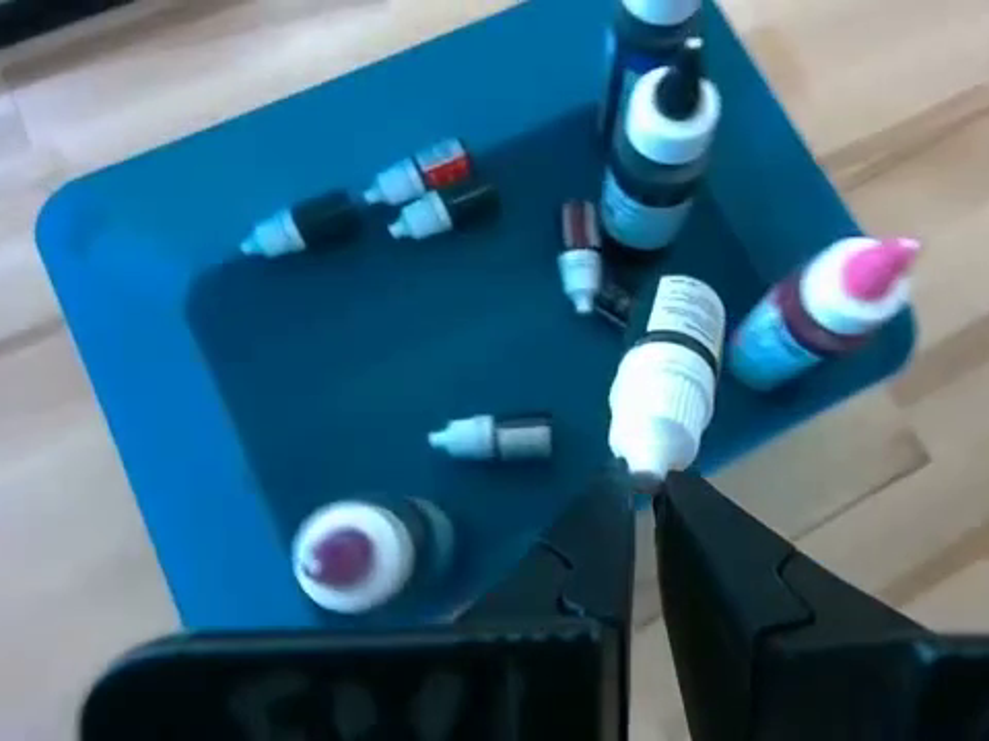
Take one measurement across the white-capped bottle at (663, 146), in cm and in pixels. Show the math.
True span ≈ 3.1 cm
Endpoints: (618, 134), (705, 159)
Span in the image = √((705 − 618)² + (159 − 134)²) = 91 px
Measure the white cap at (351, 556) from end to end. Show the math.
True span ≈ 3.2 cm
Endpoints: (293, 556), (415, 556)
Span in the image = 415 − 293 = 122 px
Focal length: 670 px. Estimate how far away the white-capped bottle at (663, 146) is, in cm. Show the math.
Depth = focal length × true span / span in the image = 670 × 3.1 / 91 = 22.8 cm
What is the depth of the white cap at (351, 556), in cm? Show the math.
Depth = focal length × true span / span in the image = 670 × 3.2 / 122 = 17.6 cm
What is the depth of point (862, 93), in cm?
33.7
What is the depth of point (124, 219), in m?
0.247
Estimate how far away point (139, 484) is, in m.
0.210
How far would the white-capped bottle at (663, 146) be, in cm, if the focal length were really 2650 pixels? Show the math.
Depth = focal length × true span / span in the image = 2650 × 3.1 / 91 = 90.3 cm
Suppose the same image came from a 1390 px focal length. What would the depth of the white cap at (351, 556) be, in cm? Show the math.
Depth = focal length × true span / span in the image = 1390 × 3.2 / 122 = 36.5 cm
